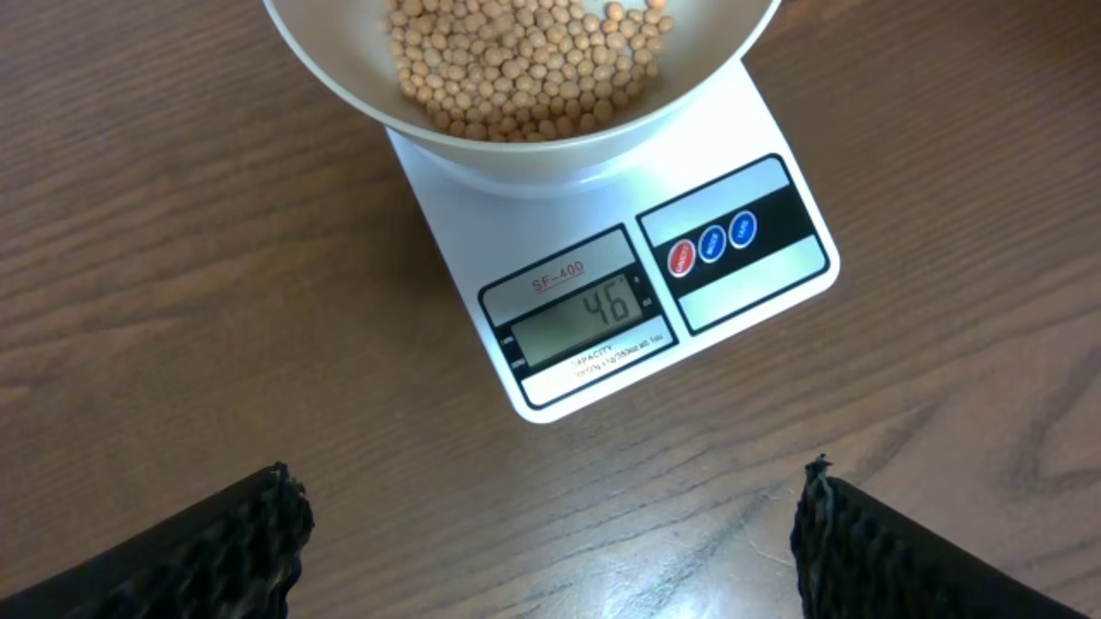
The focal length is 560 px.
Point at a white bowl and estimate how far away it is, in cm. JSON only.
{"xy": [331, 33], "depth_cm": 19.3}
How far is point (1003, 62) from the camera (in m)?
0.261
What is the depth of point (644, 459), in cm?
24.2
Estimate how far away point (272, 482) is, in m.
0.094
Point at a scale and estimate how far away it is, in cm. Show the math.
Position in the image: (625, 260)
Edges: (456, 283), (780, 131)
Apparent size = sqrt((780 - 456)^2 + (283 - 131)^2) = 358 px
Real size: about 15.1 cm
Distance from the camera = focal length * real size / apparent size = 560 * 15.1 / 358 = 23.6 cm
